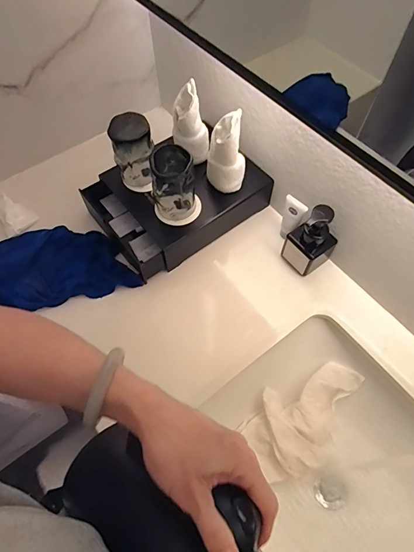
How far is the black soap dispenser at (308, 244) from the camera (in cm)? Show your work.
Edges: (334, 210), (285, 261)
Real size ≈ 12.2 cm
Size in pixels = √((334 − 285)² + (261 − 210)²) = 71 px
Focal length ≈ 350 px
Depth = focal length × real size / size in pixels = 350 × 12.2 / 71 = 60.1 cm
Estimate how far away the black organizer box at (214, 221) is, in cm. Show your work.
Edges: (117, 249), (251, 160)
Real size ≈ 31.9 cm
Size in pixels = √((251 − 117)² + (249 − 160)²) = 161 px
Depth = focal length × real size / size in pixels = 350 × 31.9 / 161 = 69.3 cm
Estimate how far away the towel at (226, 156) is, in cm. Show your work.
Edges: (227, 113), (227, 193)
Real size ≈ 14.1 cm
Size in pixels = 193 − 113 = 80 px
Depth = focal length × real size / size in pixels = 350 × 14.1 / 80 = 61.7 cm
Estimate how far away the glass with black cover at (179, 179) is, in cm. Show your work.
Edges: (166, 143), (181, 226)
Real size ≈ 14.6 cm
Size in pixels = √((181 − 166)² + (226 − 143)²) = 84 px
Depth = focal length × real size / size in pixels = 350 × 14.6 / 84 = 60.8 cm
